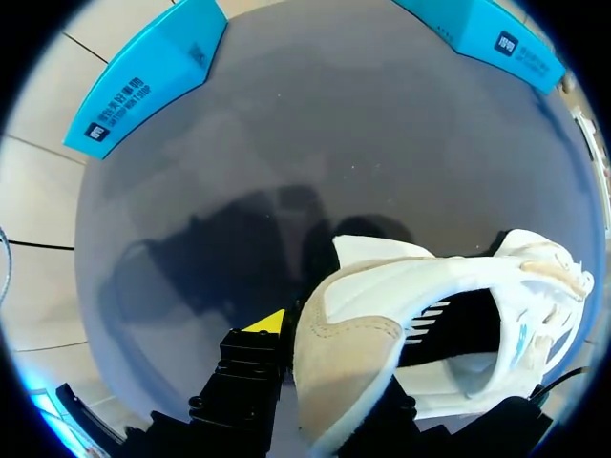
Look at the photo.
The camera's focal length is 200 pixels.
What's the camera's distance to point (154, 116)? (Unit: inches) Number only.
9.4
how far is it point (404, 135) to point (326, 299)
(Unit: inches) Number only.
6.6
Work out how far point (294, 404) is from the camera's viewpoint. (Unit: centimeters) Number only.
15.0
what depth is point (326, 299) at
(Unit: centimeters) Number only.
7.8
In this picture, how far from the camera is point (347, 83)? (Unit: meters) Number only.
0.173
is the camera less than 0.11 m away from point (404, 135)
nope
